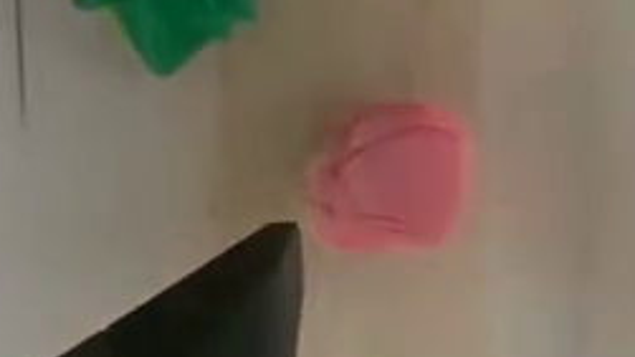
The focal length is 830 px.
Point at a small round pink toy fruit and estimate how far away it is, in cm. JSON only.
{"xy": [390, 173], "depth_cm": 13.9}
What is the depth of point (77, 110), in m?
0.141
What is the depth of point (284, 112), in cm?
14.6
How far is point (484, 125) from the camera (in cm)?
15.1
